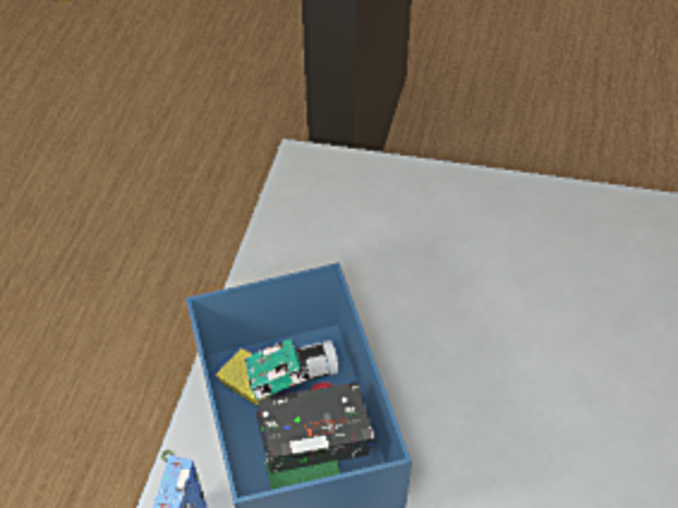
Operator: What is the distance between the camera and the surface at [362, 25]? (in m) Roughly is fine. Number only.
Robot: 2.1
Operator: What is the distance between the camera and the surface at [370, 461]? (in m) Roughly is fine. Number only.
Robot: 1.5
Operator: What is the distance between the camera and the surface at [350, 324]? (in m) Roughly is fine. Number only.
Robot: 1.5
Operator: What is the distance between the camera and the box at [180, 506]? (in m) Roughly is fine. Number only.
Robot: 1.3
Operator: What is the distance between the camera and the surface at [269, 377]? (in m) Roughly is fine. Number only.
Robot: 1.4
